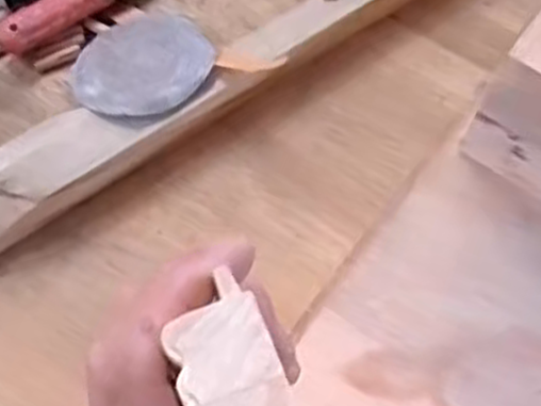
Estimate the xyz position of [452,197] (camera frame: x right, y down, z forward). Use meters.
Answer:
(0.116, -0.004, 0.566)

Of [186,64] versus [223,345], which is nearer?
[223,345]

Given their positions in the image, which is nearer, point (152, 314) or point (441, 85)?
point (152, 314)

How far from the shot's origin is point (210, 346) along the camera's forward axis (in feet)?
0.650

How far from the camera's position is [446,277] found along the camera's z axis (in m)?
0.549

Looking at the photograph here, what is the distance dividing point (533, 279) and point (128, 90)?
30.9 centimetres

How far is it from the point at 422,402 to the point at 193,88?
268 mm

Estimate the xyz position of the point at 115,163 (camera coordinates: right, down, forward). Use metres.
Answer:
(-0.113, -0.029, 0.612)

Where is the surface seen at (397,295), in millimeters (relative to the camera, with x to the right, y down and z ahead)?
(78, 57, 544)

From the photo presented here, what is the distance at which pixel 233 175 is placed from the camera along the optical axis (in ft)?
2.117

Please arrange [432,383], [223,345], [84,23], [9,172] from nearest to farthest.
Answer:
1. [223,345]
2. [432,383]
3. [9,172]
4. [84,23]

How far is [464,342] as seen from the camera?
1.761 feet

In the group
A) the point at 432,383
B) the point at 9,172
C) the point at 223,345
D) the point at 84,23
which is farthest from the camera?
the point at 84,23

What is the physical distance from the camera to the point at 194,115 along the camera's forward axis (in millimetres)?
631

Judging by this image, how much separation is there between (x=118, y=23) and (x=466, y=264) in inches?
13.23

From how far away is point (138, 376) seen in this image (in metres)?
0.204

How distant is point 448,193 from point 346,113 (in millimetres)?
134

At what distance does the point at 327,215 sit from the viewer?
25.40 inches

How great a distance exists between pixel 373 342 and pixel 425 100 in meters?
0.229

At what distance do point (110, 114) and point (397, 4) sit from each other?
0.825 feet

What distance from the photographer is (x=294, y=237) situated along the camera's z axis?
63.5 cm

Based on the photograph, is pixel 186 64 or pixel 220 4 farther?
pixel 220 4

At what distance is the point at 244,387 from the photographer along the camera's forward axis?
0.637 ft
